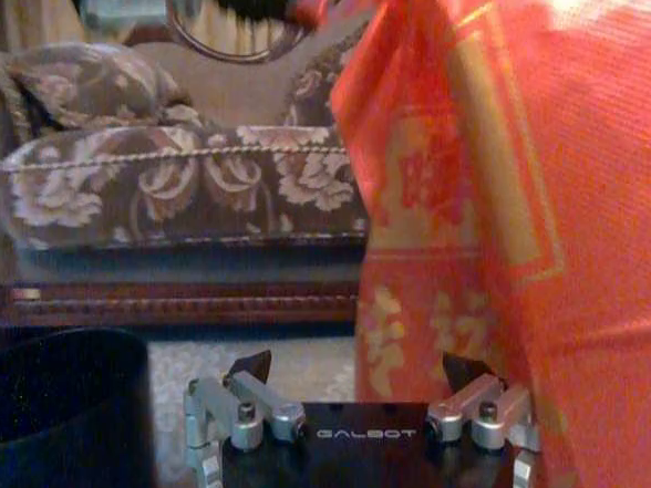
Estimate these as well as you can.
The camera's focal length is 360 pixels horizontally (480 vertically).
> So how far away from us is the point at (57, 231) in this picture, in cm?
85.2cm
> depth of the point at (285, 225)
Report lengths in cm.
88.5cm
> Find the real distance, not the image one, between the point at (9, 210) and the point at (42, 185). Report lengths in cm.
8.9cm
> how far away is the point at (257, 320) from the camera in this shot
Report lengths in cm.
101.5cm
